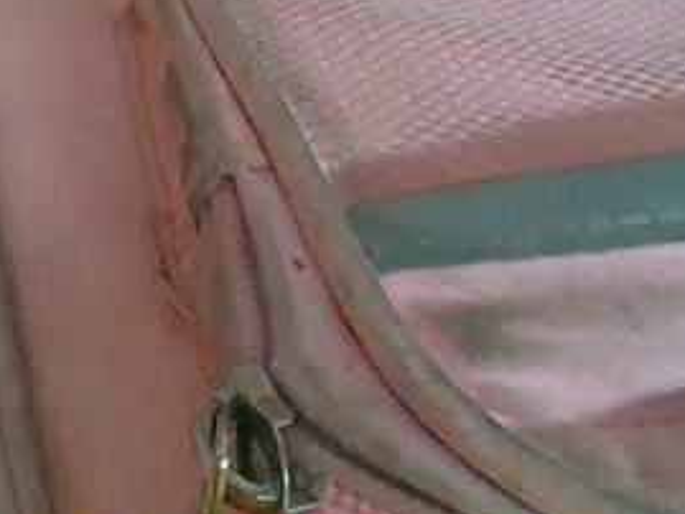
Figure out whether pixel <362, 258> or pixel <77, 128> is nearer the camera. Pixel <362, 258>
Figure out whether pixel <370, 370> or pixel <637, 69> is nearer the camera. Pixel <370, 370>
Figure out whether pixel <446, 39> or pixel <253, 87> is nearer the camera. Pixel <253, 87>
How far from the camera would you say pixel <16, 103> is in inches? 5.7 inches
